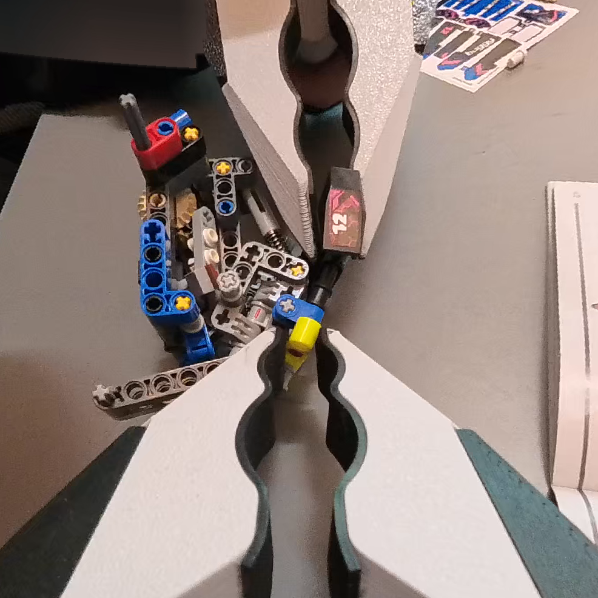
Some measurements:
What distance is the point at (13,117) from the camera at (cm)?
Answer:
The camera sees the point at (13,117) at a depth of 44.2 centimeters.
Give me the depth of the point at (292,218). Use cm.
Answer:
The range from the camera to the point at (292,218) is 17.3 centimeters.
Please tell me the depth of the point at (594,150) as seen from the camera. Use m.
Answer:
The camera is separated from the point at (594,150) by 0.231 meters.
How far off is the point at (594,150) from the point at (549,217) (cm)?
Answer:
The Euclidean distance from the point at (549,217) to the point at (594,150) measures 4.5 centimeters.
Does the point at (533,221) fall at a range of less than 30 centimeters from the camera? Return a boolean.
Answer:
true
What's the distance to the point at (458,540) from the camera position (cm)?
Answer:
Relative to the camera, the point at (458,540) sits at a depth of 6.7 centimeters.
